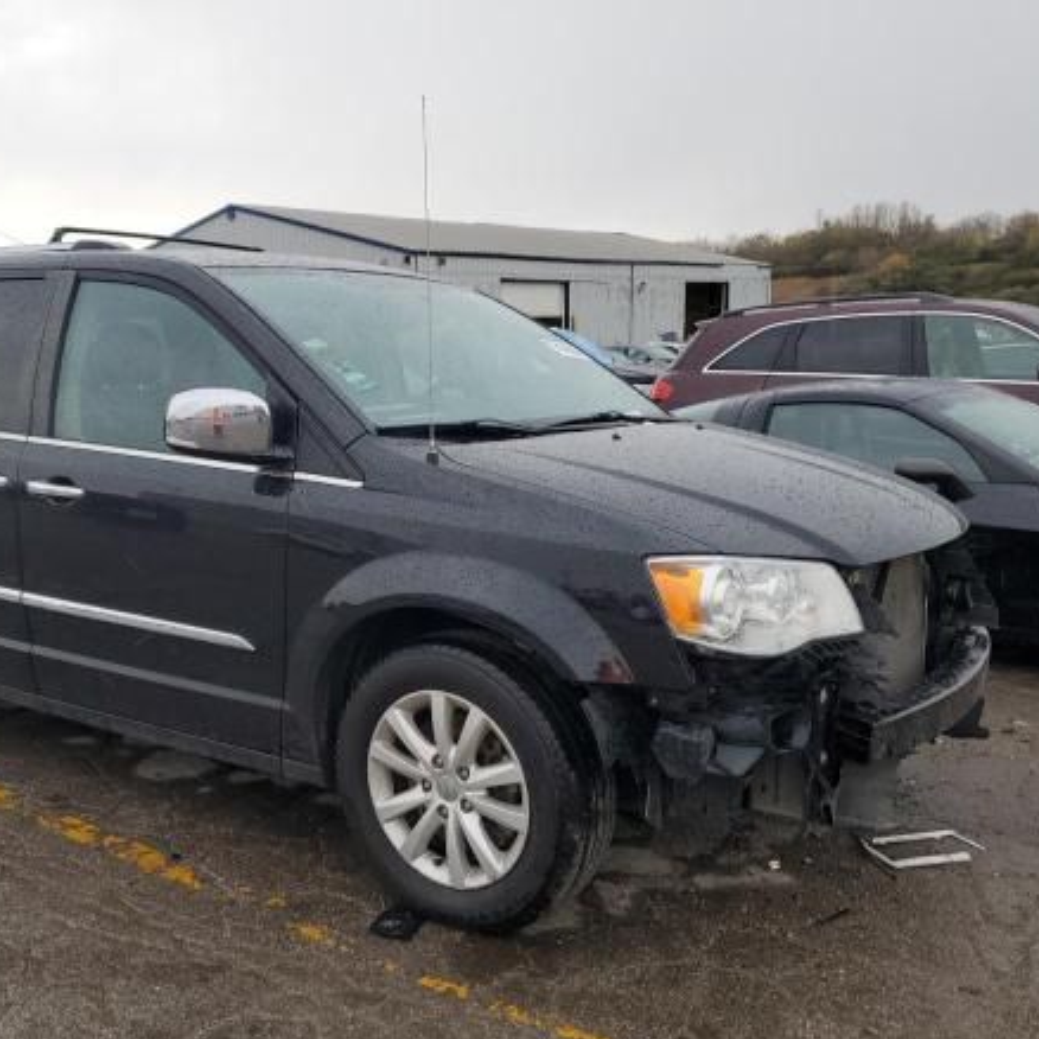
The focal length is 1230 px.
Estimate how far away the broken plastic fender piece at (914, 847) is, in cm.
363.5
